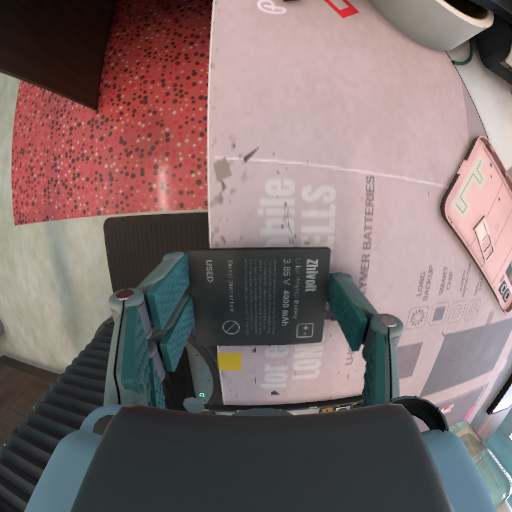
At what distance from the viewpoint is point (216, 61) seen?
11.0 cm

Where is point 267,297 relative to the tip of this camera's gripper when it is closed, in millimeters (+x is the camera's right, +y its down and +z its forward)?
(4, 0, 10)

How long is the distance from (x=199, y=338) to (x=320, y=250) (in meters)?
0.09

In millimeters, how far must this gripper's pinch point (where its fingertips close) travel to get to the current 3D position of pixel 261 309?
14

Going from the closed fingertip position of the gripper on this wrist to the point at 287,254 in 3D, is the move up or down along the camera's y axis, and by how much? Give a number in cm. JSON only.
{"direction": "up", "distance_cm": 2.4}

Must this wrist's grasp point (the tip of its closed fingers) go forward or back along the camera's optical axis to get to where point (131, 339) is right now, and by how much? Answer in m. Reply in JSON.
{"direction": "back", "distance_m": 0.065}

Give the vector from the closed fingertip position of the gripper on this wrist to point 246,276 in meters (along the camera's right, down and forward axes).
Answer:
(-0.007, -0.012, 0.006)

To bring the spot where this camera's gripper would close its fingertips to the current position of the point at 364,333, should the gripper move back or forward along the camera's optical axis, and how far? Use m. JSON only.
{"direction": "back", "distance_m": 0.027}

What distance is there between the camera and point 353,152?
125 mm

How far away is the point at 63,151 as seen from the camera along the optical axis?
31.17 inches

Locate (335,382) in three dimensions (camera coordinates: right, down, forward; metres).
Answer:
(0.059, 0.094, 0.164)

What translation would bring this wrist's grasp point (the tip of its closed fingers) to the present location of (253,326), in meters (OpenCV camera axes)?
(-0.004, 0.019, 0.014)

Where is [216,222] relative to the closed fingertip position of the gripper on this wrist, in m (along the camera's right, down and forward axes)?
(-0.023, -0.041, 0.003)

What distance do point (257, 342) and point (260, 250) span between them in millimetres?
58

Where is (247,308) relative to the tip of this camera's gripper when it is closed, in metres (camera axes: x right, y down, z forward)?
(-0.007, 0.007, 0.011)

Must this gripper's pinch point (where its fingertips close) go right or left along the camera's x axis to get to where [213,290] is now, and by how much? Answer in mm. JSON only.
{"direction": "left", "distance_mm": 26}

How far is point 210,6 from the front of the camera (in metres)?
0.66

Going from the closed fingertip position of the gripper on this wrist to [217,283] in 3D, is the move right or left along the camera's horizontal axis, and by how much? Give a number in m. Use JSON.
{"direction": "left", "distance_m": 0.024}

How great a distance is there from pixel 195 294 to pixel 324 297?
7.4 cm

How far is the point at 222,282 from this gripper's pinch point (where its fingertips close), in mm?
23
